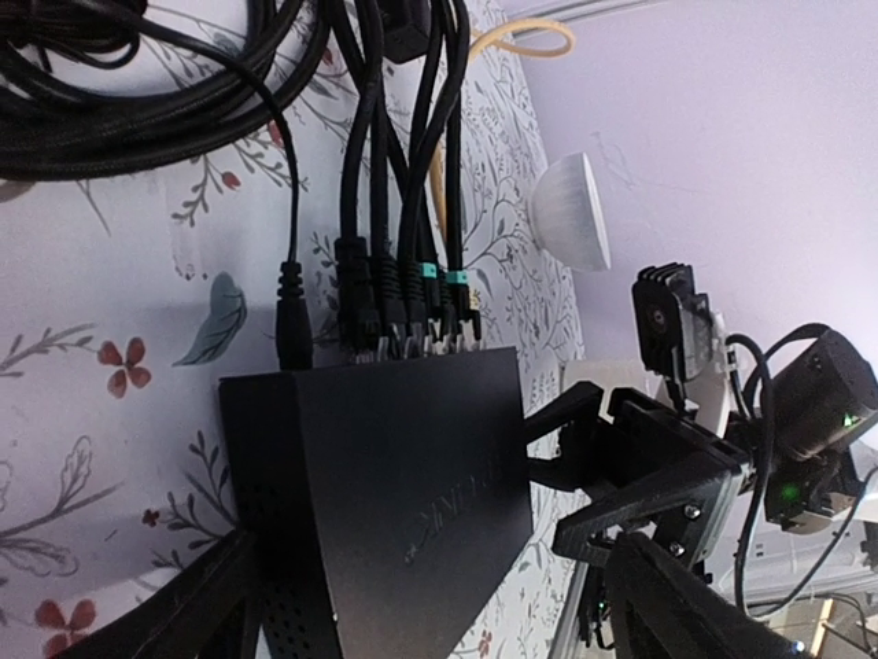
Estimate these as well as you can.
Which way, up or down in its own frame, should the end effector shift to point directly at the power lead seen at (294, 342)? Up.
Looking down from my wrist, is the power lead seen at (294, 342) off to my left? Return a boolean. True
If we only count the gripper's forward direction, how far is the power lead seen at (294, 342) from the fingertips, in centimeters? Roughly 4.1 cm.
